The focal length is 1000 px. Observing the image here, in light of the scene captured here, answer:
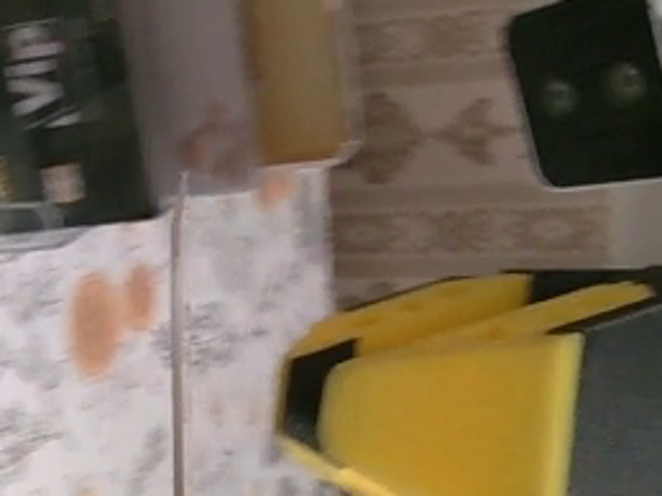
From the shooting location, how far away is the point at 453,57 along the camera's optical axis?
0.730 metres

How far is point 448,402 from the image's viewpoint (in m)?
0.160

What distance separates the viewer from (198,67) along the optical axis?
0.288 metres

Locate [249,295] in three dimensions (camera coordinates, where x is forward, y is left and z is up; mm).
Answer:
(538, 45, -25)

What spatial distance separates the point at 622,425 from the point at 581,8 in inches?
3.65

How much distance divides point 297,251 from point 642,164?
0.427 metres

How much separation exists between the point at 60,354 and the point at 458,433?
0.213m

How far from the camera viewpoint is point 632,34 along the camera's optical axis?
0.209m

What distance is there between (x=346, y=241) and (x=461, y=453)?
0.601 m

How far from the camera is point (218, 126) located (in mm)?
295

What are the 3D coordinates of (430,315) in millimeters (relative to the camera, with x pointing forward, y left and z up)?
(198, -18, -13)

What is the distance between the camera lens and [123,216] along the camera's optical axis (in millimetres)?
287

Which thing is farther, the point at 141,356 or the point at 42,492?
the point at 141,356

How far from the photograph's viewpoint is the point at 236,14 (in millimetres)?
291

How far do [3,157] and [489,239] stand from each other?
49.8 centimetres

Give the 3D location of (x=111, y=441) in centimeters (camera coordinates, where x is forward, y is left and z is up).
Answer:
(37.6, 8.5, -7.4)

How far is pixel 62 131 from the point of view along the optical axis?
0.910 feet

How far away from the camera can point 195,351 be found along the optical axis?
1.515 ft

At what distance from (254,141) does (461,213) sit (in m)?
0.446
